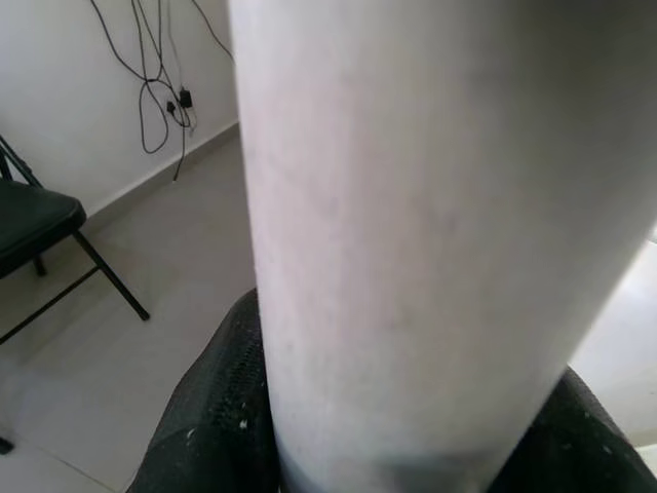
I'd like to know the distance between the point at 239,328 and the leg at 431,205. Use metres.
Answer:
around 0.039m
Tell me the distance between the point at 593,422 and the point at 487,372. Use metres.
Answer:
around 0.021m
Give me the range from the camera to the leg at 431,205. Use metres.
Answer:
around 0.050m
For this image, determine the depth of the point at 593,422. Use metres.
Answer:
around 0.066m
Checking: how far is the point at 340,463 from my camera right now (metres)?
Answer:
around 0.060m
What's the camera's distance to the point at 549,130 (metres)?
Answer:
around 0.047m
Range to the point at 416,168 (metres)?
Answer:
around 0.049m
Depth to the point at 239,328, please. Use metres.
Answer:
around 0.070m
